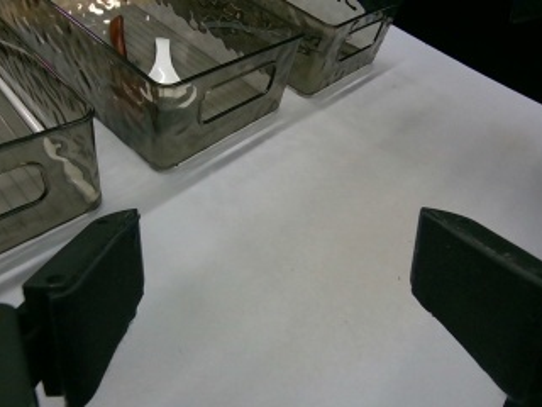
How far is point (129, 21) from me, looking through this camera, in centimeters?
~39.7 centimeters
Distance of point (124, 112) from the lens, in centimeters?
~25.8 centimeters
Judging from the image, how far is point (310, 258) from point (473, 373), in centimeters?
~12.1 centimeters
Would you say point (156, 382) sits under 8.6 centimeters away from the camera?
no
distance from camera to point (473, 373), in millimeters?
~234 millimeters
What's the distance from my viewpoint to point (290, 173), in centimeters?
~30.8 centimeters
